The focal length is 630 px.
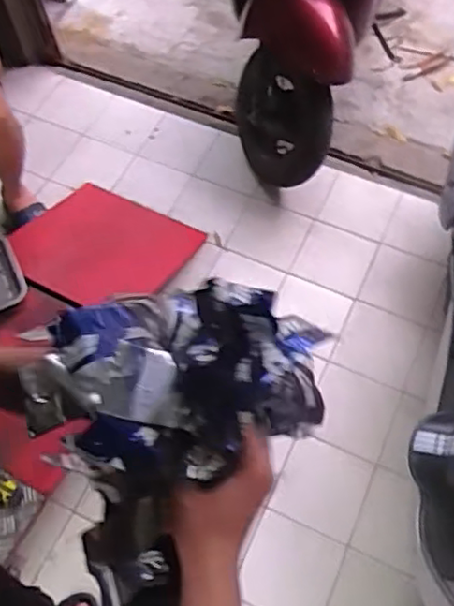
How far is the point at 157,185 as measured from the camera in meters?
2.024

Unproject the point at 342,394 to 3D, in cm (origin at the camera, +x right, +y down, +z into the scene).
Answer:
(30.2, 24.0, 165.7)

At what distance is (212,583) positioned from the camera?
464 mm

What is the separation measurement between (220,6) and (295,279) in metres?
1.451

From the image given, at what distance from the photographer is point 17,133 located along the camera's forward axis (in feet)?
4.982

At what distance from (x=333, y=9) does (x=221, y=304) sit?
137.7cm

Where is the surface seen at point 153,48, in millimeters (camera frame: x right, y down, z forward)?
(-300, -1036, 2542)

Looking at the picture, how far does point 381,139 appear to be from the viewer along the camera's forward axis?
2236mm

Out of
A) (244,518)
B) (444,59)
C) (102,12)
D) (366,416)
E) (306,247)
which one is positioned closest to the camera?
(244,518)

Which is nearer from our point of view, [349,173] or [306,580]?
[306,580]

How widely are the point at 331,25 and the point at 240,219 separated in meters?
0.610

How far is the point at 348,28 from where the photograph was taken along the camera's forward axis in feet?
5.349

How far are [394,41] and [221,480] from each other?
2299 millimetres

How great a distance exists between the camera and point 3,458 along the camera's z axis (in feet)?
4.535

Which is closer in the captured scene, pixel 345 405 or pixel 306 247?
pixel 345 405

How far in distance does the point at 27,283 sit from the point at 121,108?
2.880 feet

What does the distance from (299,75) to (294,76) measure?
1.9 cm

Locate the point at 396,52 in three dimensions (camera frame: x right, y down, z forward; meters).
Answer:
(0.651, -0.960, 2.403)

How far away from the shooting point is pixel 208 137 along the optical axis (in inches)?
83.24

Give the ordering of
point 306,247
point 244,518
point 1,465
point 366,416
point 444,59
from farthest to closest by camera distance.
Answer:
point 444,59 > point 306,247 > point 366,416 > point 1,465 > point 244,518

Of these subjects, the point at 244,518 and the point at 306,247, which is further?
the point at 306,247

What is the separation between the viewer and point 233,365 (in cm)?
51.4

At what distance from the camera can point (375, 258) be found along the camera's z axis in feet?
5.901
